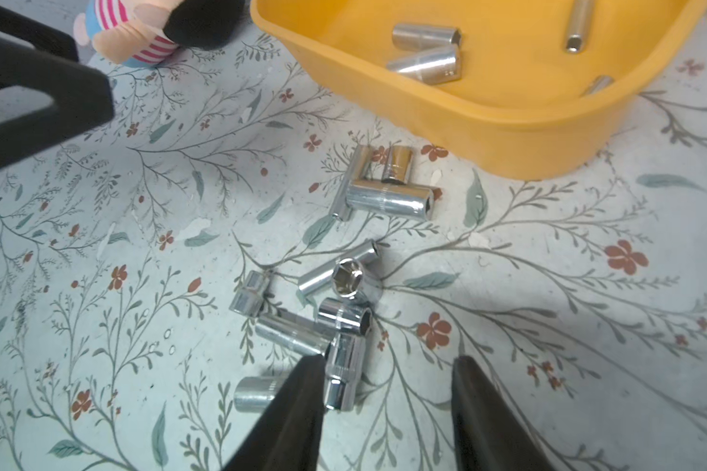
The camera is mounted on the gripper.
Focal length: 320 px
Which way should a virtual pan shift the view, right or left, so that the doll drifts toward the edge? Answer: right
If you slide a sheet of paper up over the printed photo from its bottom edge, which of the loose screws at (x=386, y=199) or the doll gets hidden first? Answer: the loose screws
Would moving the doll a bit to the right, as the camera sees it, bring it sideways closer to the loose screws at (x=386, y=199)? Answer: yes
If you slide a sheet of paper down over the printed photo from its top edge, which of the doll or the loose screws at (x=386, y=199) gets hidden first? Answer: the doll
Under the rule 'ignore the loose screws at (x=386, y=199) unless it is the farther of it and the doll from the lens', is the loose screws at (x=386, y=199) ignored? Answer: yes
